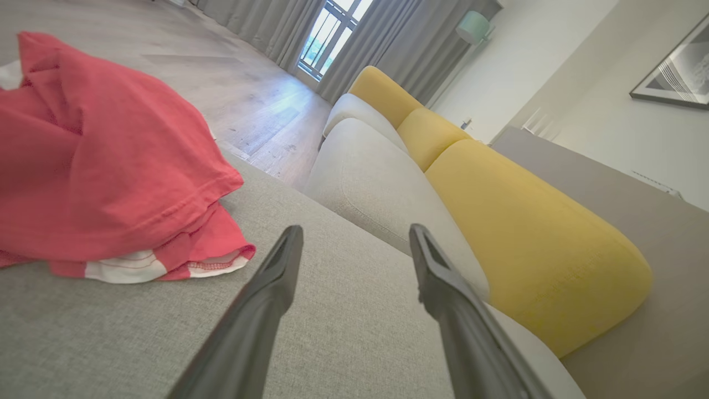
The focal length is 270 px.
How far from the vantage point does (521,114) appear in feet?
5.73

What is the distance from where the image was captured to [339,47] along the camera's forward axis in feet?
10.90

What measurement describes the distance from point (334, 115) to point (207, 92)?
0.75 m

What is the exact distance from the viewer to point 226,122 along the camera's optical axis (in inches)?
51.09

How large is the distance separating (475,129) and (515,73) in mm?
515

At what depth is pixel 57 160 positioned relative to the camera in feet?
0.44

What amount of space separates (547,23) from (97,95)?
283.4cm

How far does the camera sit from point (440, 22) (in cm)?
308.3

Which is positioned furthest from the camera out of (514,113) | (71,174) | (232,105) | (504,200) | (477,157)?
(514,113)

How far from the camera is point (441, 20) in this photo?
3.07m

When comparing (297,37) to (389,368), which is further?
(297,37)

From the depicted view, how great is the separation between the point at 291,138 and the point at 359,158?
3.036 feet

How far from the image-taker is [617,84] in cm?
151.6

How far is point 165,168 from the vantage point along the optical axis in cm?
19.1

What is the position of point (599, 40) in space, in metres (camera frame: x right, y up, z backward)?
(1.462, 1.023, -1.533)

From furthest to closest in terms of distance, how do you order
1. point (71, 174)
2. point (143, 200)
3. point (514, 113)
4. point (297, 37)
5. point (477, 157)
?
point (297, 37) > point (514, 113) > point (477, 157) > point (143, 200) > point (71, 174)

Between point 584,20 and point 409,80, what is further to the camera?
point 409,80

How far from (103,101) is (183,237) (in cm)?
9.6

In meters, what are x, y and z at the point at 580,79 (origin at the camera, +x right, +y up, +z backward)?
(1.410, 0.828, -1.635)

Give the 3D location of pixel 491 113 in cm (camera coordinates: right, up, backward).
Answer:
(102.5, 73.5, -201.3)

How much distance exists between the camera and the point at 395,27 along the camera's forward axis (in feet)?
10.19

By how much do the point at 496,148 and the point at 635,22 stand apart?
1.06 m

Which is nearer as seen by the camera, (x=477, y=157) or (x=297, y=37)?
(x=477, y=157)
